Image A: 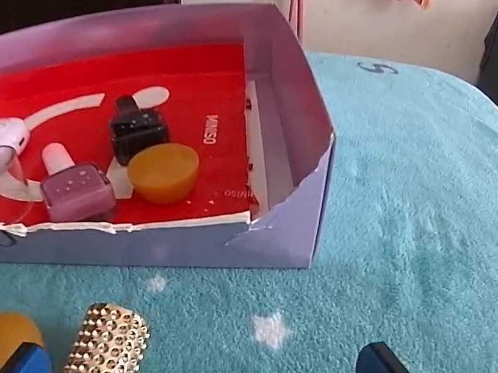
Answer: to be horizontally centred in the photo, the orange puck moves right.
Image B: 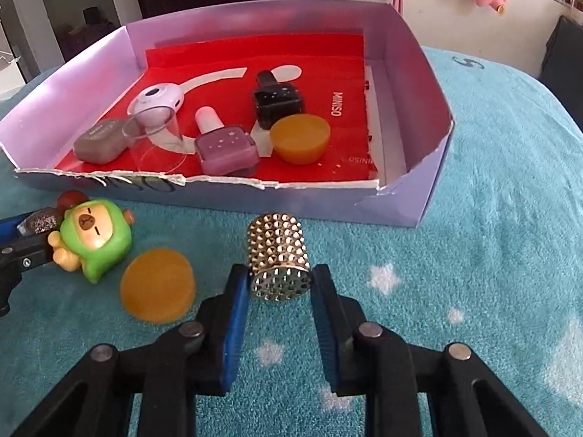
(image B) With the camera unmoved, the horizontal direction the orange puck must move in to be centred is right.
